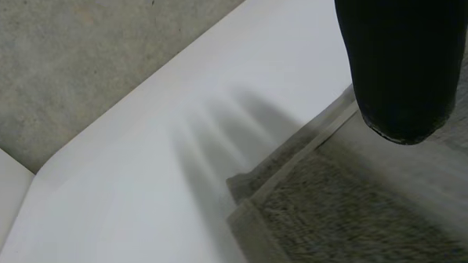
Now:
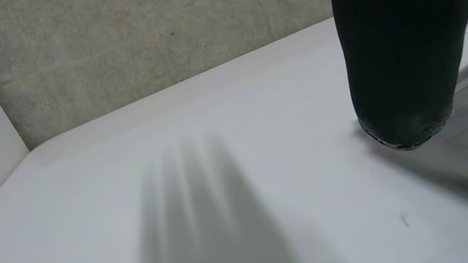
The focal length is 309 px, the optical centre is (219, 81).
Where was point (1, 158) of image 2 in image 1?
[3, 193]
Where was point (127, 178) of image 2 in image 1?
[155, 186]
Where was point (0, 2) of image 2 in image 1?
out of view
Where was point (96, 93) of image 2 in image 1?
[88, 92]
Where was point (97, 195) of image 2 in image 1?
[126, 217]
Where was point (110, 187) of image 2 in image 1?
[138, 202]
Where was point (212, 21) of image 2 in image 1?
out of view
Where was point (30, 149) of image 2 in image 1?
[34, 172]
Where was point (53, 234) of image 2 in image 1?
out of view
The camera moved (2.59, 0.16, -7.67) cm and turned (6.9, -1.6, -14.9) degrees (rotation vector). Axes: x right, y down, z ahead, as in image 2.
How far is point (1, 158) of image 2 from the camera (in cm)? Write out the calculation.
In image 1: (3, 193)
Lens distortion: small
Corrected for the turn = (3, 193) rotated by (-6.9, 1.6, 14.9) degrees = (-19, 173)
Disparity in x = -19 - 1 = -20 px
Pixels from centre = -19 - 219 = -238 px
Depth = (focal length * move right - pixels from centre * move ahead) / disparity = (309 * 2.59 - (-238) * (-7.67)) / (-20) = (800.31 - 1825.46) / (-20) = -1025.15 / (-20) = 51.3 cm
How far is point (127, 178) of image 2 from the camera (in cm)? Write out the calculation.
In image 1: (155, 186)
Lens distortion: small
Corrected for the turn = (155, 186) rotated by (-6.9, 1.6, 14.9) degrees = (130, 208)
Disparity in y = 208 - 178 = 30 px
Pixels from centre = 208 - 81 = 127 px
Depth = (focal length * move down - pixels from centre * move ahead) / disparity = (309 * 0.16 - 127 * (-7.67)) / 30 = (49.44 - (-974.09)) / 30 = 1023.53 / 30 = 34.1 cm
